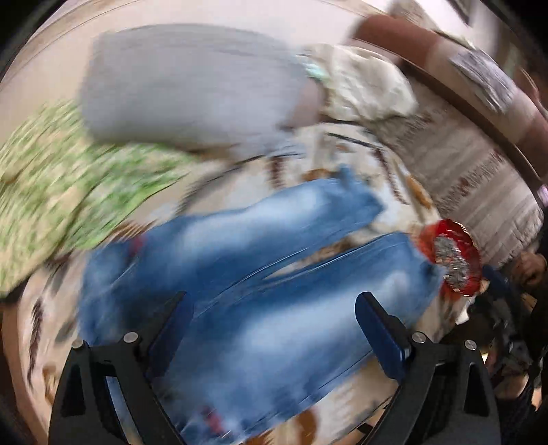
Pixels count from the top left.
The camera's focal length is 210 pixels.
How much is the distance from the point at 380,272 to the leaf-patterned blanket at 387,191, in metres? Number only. 0.277
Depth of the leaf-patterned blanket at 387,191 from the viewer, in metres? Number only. 0.487
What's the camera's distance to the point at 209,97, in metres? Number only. 0.359
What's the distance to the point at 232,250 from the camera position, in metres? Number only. 0.303
